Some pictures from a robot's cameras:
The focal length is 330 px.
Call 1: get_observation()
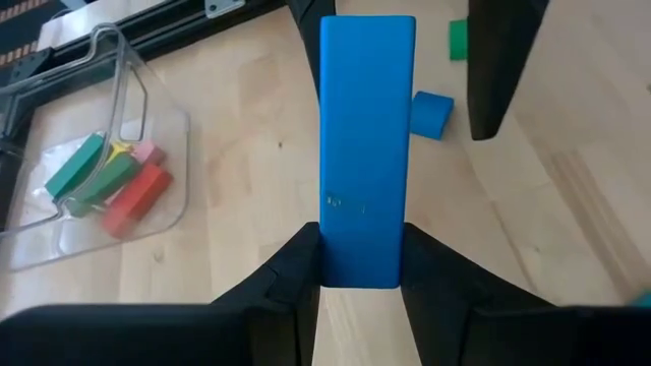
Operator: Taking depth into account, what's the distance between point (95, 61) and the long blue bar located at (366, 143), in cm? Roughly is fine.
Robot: 49 cm
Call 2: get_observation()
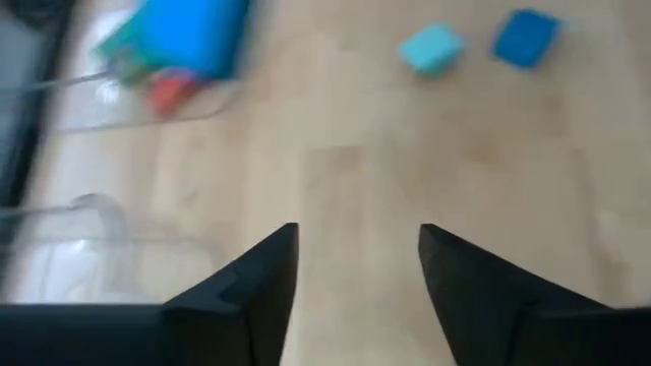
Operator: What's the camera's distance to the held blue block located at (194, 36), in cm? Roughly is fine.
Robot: 30 cm
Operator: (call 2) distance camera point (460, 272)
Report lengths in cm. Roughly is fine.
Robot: 8 cm
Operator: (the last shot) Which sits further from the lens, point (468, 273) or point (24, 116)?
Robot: Point (24, 116)
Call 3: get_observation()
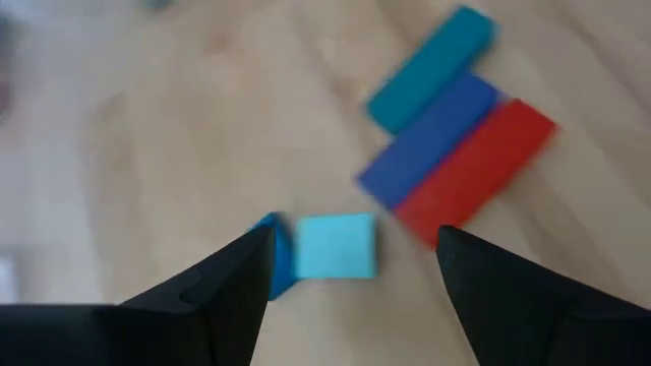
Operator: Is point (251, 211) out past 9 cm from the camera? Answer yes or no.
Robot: Yes
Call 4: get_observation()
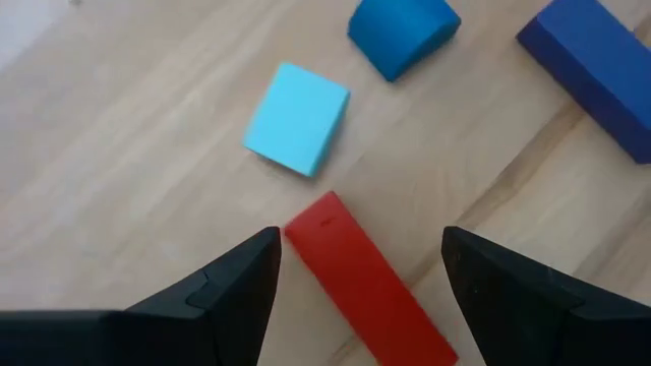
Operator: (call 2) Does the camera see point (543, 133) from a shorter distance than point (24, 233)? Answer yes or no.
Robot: Yes
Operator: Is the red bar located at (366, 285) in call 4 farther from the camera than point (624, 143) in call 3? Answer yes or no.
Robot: No
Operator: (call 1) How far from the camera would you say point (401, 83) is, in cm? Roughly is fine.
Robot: 8 cm
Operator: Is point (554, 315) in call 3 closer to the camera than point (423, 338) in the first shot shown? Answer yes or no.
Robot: Yes
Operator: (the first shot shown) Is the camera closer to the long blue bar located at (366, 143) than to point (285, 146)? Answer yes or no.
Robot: Yes
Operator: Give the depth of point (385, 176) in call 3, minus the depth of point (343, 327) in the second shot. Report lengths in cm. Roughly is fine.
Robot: -7 cm
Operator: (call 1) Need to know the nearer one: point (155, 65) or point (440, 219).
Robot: Point (440, 219)
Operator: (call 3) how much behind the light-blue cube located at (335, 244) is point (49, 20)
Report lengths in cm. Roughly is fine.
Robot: 15 cm
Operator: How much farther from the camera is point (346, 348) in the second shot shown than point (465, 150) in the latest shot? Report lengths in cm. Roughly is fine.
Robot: 8 cm
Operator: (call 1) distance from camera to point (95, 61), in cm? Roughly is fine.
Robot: 43 cm
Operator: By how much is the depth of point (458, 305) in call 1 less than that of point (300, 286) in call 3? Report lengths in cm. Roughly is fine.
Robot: 10 cm
